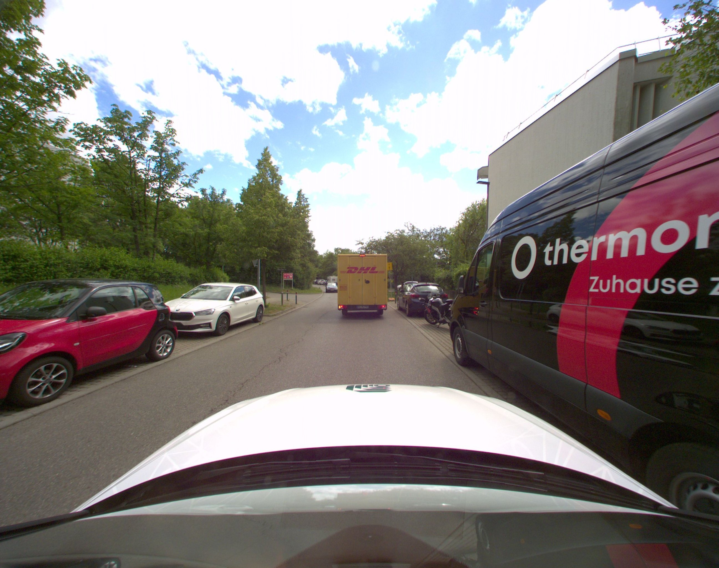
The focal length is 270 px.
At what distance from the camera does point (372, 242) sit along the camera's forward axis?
23.9m

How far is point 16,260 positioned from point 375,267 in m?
11.9

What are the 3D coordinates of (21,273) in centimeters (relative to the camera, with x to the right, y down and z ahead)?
(-1105, -29, 865)

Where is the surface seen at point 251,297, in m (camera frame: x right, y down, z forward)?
(-4.04, 0.53, 9.58)

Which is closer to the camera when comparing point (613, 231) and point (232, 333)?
point (613, 231)

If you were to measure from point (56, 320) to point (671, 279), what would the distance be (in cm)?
622

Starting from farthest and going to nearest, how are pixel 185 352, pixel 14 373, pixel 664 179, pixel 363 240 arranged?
pixel 363 240, pixel 185 352, pixel 14 373, pixel 664 179

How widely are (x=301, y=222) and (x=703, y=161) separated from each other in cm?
1316

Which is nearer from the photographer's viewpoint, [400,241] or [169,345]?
[169,345]

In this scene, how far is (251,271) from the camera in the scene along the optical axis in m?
32.9

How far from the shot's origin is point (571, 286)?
86.1 inches

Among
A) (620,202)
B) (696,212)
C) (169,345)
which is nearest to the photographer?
(696,212)

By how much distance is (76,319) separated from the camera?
3831 mm

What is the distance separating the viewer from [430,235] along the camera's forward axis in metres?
49.1

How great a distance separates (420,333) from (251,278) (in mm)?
29675

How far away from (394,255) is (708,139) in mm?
21669

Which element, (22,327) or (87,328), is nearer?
(22,327)

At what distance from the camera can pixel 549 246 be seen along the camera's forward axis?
8.19ft

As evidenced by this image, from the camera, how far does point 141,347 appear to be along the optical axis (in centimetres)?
493

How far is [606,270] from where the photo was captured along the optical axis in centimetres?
187

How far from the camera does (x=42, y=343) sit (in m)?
3.37

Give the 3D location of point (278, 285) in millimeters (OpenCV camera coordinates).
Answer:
(-11028, 375, 34688)

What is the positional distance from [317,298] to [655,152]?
26.0 m
